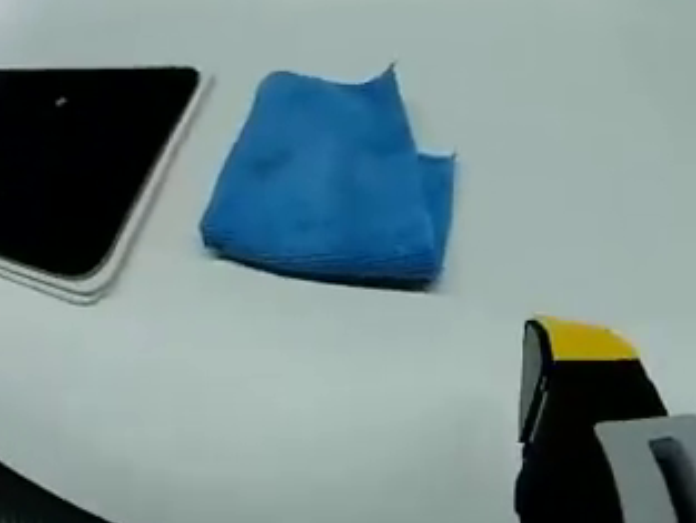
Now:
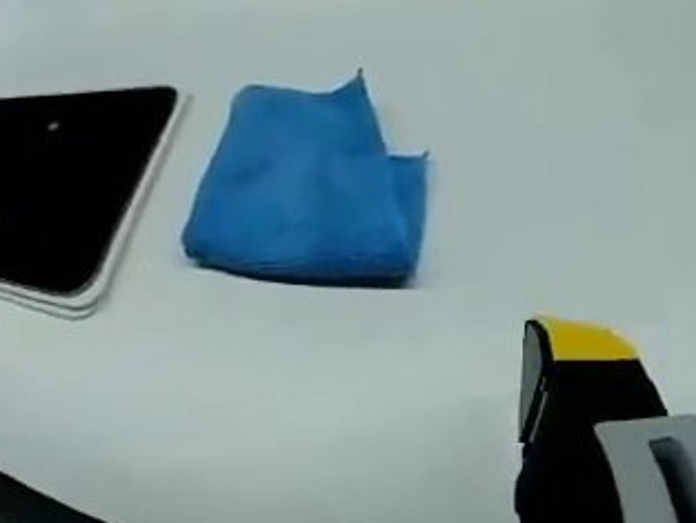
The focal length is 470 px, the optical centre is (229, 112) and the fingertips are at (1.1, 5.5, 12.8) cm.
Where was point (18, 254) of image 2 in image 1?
[26, 233]
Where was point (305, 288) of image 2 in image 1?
[324, 285]
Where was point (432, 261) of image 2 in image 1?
[455, 265]
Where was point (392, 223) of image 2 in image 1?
[418, 224]
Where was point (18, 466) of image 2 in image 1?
[19, 459]
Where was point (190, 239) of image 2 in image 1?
[208, 228]
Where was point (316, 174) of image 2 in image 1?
[342, 168]
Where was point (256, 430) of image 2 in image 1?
[266, 431]
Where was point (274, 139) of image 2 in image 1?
[299, 129]
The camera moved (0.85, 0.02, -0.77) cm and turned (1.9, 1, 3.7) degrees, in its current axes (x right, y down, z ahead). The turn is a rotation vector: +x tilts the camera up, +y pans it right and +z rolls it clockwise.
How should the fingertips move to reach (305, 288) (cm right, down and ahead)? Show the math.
Match in image 1: (324, 285)
Lens distortion: too large to triangulate
Depth by eye ≈ 18.9 cm
Right of the camera ≈ 3.3 cm
Down from the camera ≈ 7.5 cm
From the fingertips = (right, down, depth) − fingertips = (3.3, 7.5, 18.9) − (1.1, 5.5, 12.8) = (2.2, 2.0, 6.1) cm
Between the fingers? no
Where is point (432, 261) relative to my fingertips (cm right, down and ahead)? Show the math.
Match in image 1: (455, 265)
Lens distortion: too large to triangulate
Depth by eye ≈ 18.1 cm
Right of the camera ≈ 8.7 cm
Down from the camera ≈ 6.4 cm
From the fingertips = (right, down, depth) − fingertips = (8.7, 6.4, 18.1) − (1.1, 5.5, 12.8) = (7.6, 0.9, 5.3) cm
Between the fingers? no
